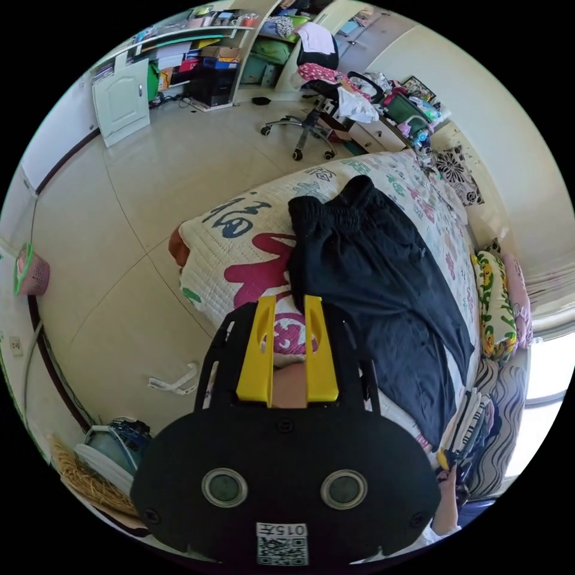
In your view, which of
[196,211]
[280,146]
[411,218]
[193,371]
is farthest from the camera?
[280,146]

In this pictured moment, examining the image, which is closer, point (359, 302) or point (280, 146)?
point (359, 302)

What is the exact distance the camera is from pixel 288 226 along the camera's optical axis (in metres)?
0.266

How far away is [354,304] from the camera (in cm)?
29.0

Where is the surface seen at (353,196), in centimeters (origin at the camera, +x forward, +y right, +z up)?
(34.4, 15.3, 22.9)

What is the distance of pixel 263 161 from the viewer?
38.43 inches

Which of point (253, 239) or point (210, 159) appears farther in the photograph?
point (210, 159)

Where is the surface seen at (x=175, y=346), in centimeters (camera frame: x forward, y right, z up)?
(61.2, -49.4, -23.0)

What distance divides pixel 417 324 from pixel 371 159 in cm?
70.4

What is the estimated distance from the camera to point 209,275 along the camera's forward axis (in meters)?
0.238

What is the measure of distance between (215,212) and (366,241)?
0.290m

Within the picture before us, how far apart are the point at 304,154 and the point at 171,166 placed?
1.039 meters

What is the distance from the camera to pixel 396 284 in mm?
330

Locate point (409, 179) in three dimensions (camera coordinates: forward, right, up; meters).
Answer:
(0.682, 0.697, 0.657)

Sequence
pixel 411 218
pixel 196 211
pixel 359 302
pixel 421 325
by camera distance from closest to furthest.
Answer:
pixel 359 302 < pixel 421 325 < pixel 411 218 < pixel 196 211

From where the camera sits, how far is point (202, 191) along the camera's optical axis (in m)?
0.787

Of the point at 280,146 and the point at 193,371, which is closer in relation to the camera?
the point at 193,371

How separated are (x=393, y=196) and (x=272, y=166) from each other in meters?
0.893

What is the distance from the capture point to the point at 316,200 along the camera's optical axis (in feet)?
0.809

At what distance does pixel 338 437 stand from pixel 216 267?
0.242 meters

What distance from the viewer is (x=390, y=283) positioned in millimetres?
321

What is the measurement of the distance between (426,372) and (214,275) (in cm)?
61.2

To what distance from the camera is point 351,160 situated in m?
0.471
